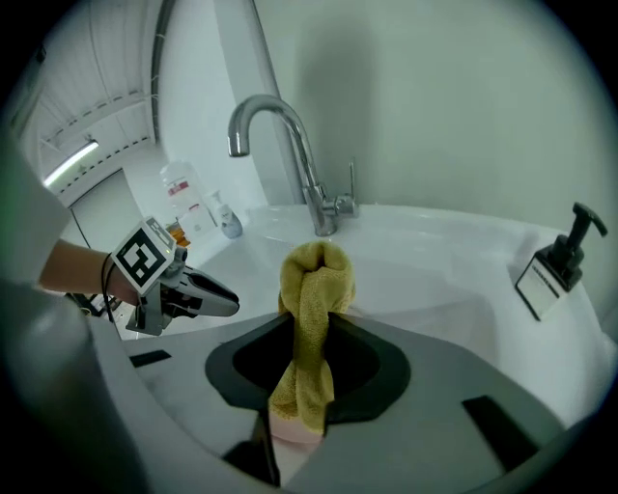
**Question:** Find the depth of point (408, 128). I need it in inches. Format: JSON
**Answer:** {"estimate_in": 9.5}

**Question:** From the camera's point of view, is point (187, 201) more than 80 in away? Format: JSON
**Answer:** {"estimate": false}

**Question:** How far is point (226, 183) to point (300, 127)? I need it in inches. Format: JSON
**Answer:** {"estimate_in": 22.4}

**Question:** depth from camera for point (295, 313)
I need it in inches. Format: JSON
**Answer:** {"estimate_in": 3.7}

